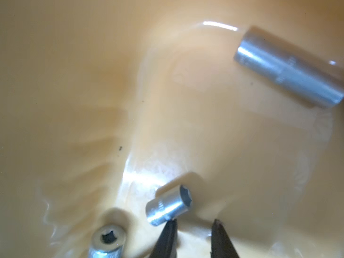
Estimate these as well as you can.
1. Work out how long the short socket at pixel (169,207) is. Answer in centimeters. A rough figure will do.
3 cm
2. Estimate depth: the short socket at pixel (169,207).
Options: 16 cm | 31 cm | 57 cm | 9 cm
9 cm
